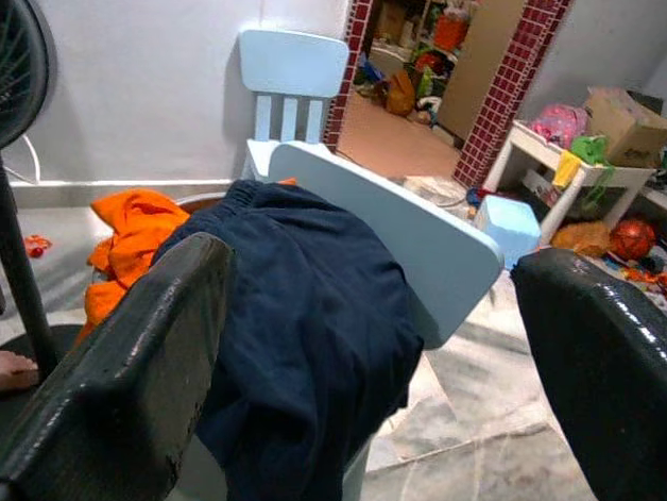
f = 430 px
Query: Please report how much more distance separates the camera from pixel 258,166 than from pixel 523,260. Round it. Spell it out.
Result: one hundred twenty-three centimetres
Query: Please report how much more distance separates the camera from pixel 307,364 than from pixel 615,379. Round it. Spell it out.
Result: twenty-eight centimetres
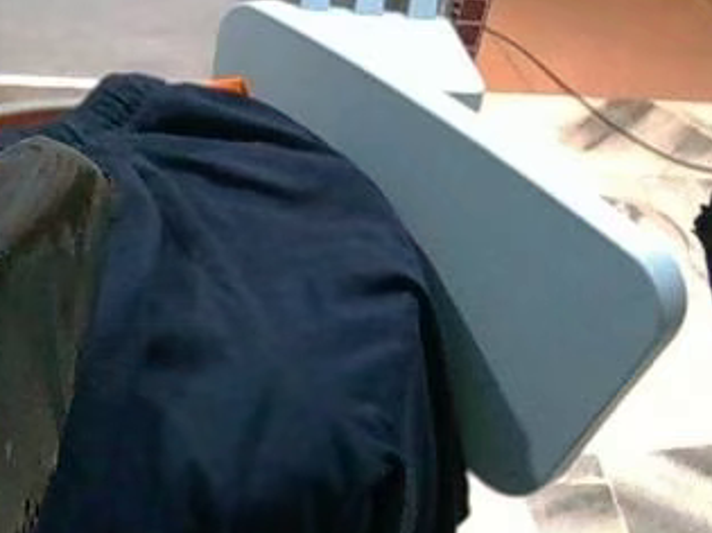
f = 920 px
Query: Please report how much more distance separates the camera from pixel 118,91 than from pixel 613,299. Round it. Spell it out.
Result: eight centimetres
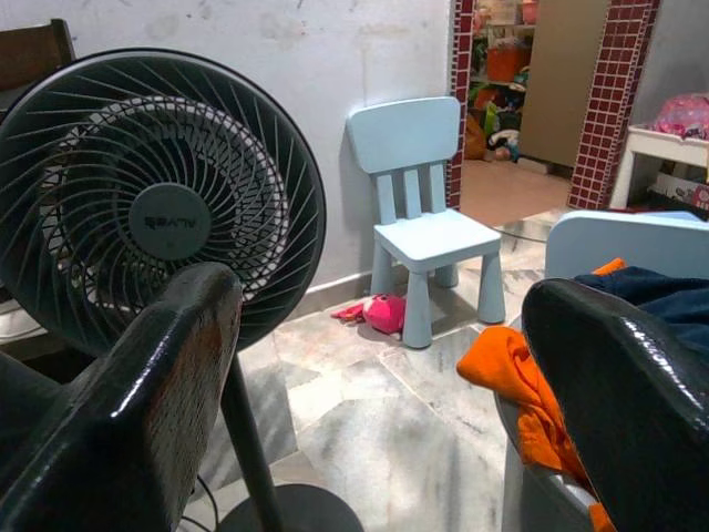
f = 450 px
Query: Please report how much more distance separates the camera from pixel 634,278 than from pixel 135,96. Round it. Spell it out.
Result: ten centimetres
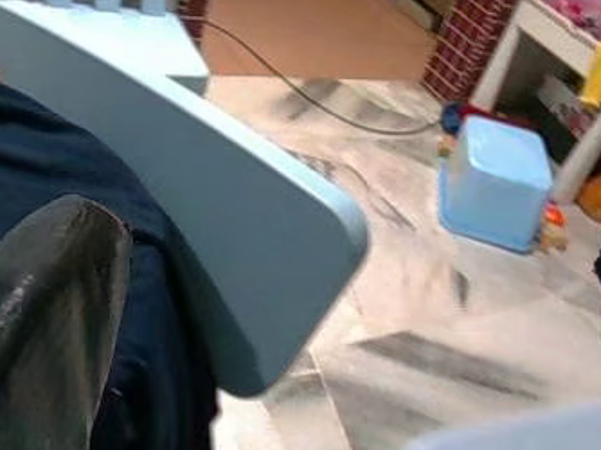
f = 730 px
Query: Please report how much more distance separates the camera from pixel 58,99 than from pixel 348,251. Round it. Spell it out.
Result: eight centimetres
